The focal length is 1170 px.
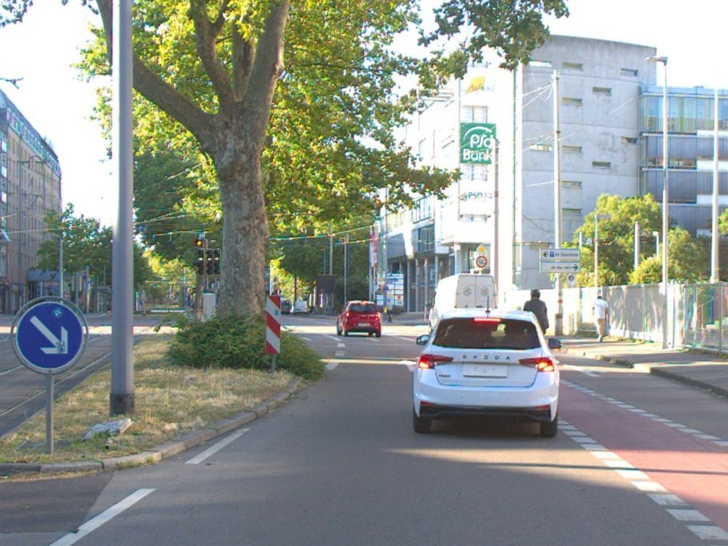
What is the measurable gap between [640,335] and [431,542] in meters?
35.1

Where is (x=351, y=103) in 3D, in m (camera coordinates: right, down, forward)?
(-0.37, -4.93, 35.86)

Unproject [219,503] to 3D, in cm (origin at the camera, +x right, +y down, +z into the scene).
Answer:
(-108, 164, 877)

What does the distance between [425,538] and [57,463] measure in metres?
4.24

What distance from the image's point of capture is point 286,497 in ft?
29.1

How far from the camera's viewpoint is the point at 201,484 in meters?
9.60

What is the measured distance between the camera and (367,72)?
34.2 metres

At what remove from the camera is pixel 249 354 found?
71.6ft

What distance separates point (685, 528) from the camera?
7914 millimetres

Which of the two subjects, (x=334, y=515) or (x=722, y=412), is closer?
(x=334, y=515)

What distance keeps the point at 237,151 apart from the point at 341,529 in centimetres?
1639

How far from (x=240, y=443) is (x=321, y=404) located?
480 centimetres

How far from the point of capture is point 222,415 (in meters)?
14.0

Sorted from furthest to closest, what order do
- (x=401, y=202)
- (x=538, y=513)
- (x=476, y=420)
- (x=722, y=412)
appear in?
1. (x=401, y=202)
2. (x=722, y=412)
3. (x=476, y=420)
4. (x=538, y=513)

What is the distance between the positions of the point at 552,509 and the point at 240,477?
2.87 metres

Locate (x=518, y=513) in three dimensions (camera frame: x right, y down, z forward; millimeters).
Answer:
(1138, 1679, 8470)

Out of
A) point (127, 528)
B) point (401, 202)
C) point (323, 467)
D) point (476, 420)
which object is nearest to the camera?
point (127, 528)

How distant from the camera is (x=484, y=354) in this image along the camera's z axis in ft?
42.2

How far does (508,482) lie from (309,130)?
21.8 meters

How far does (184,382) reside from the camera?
737 inches

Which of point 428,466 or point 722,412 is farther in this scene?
point 722,412

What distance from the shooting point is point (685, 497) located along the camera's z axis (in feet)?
30.3

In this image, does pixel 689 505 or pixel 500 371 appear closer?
pixel 689 505
